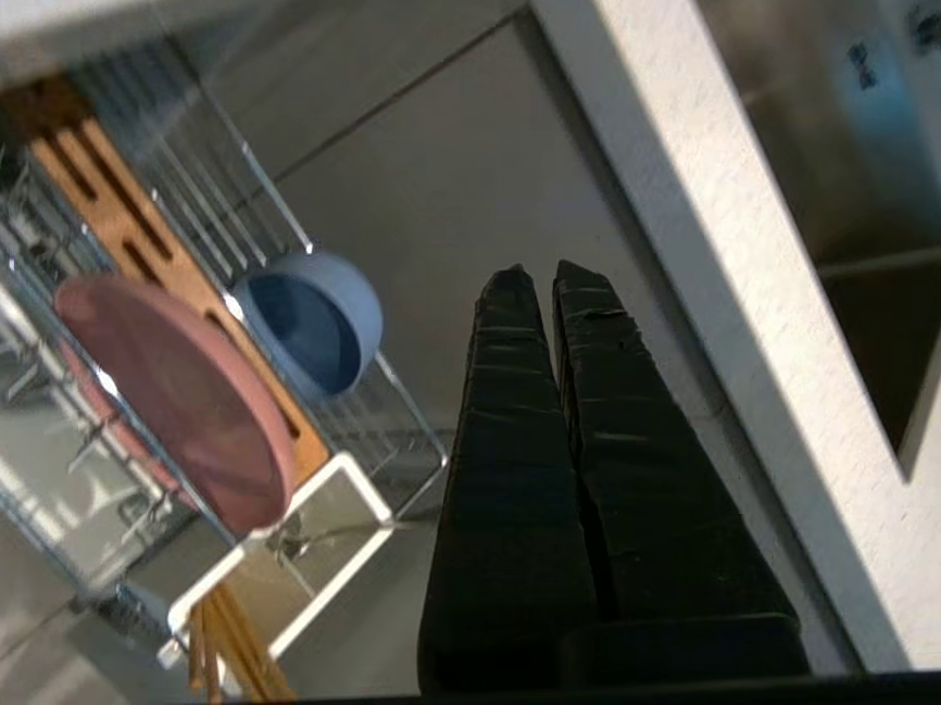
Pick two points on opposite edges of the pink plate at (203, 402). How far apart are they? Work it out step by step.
Actual size ≈ 17.5 cm
Edges: (102, 276), (287, 506)
Apparent size = √((287 - 102)² + (506 - 276)²) = 295 px
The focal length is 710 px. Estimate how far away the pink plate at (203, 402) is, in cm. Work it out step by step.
Distance = focal length × actual size / apparent size = 710 × 17.5 / 295 = 42.1 cm
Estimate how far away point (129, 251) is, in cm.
45.0
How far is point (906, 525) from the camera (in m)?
0.520
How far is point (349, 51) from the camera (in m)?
0.523
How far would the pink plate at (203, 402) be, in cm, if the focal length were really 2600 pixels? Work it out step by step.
Distance = focal length × actual size / apparent size = 2600 × 17.5 / 295 = 154.2 cm
